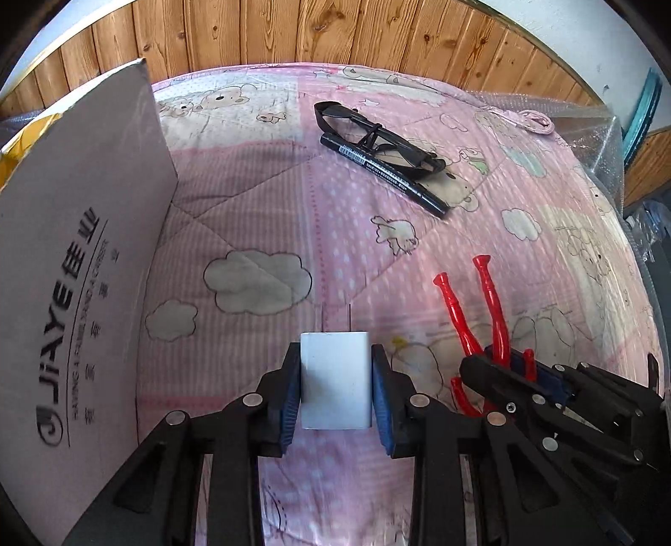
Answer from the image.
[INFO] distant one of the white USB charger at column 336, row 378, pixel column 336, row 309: Pixel column 336, row 309.
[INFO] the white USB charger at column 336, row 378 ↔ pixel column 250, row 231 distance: 117 mm.
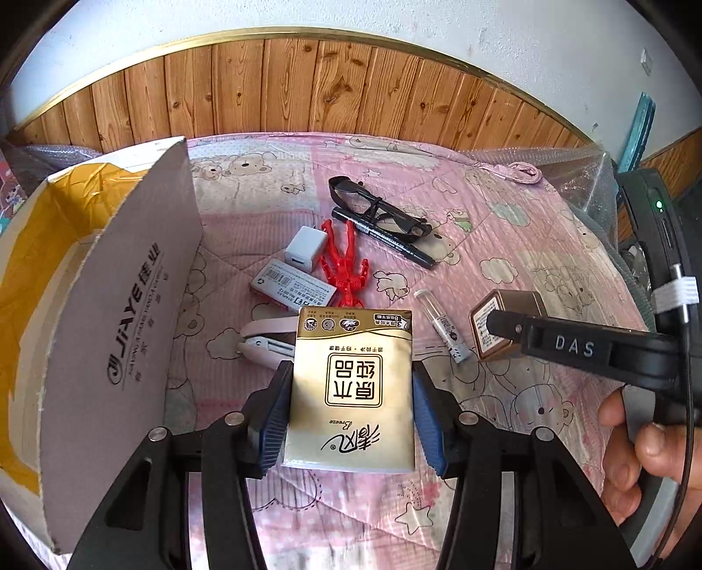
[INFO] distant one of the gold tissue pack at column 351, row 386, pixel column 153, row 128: Pixel column 153, row 128.
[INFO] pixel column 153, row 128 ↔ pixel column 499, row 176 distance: 769 mm.
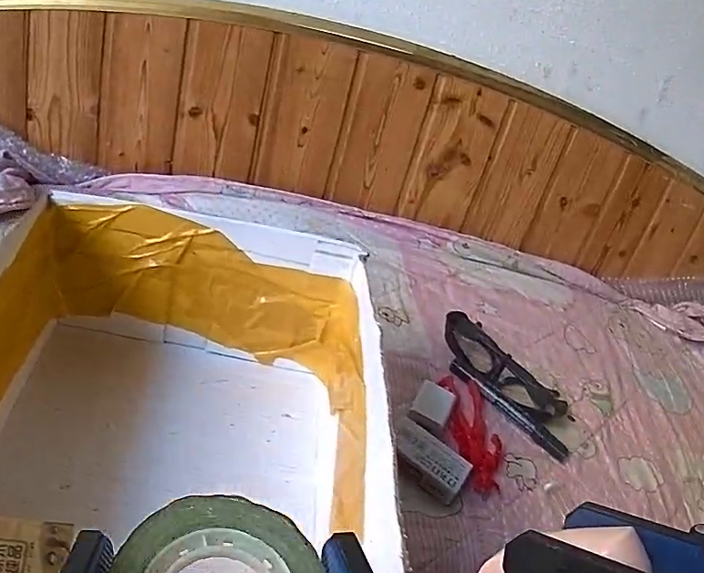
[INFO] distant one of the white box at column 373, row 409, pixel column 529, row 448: Pixel column 529, row 448.
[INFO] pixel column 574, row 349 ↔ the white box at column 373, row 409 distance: 435 mm.
